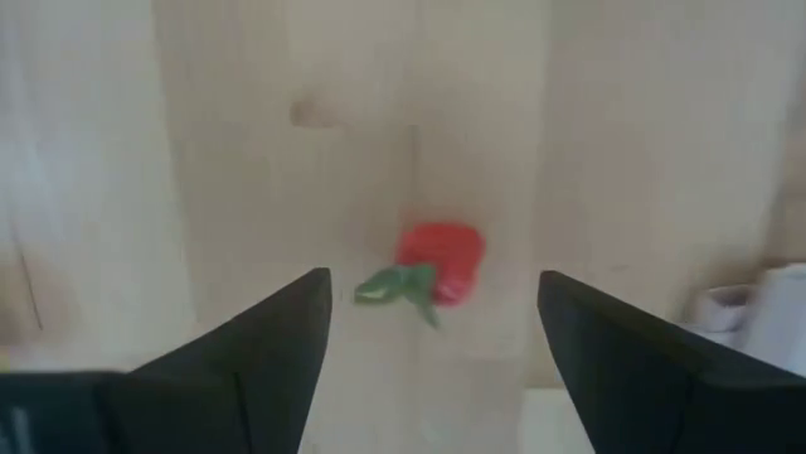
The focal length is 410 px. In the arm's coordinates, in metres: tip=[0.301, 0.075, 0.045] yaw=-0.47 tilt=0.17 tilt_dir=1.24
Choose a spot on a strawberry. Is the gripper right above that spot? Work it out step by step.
Strawberry: pixel (440, 264)
Going straight down, the gripper lands at: (432, 247)
Gap right in the picture ≈ 0.003 m
Gap up in the picture ≈ -0.006 m
Picture right, in the arm's axes = (cos(yaw), sin(yaw)) = (cos(-0.47), sin(-0.47)) = (0.892, -0.453)
Picture up, in the arm's axes = (-sin(yaw), cos(yaw)) = (0.453, 0.892)
Move = gap right * picture right + gap up * picture up = 0.003 * (0.892, -0.453) + (-0.006) * (0.453, 0.892) = (0.000, -0.007) m
Goal = tip + move = (0.301, 0.075) + (0.000, -0.007) = (0.301, 0.068) m
Distance to move = sqrt(0.000^2 + (-0.007)^2) = 0.007 m
Lined up (within 0.02 m)? 0.007 < 0.02, so yes
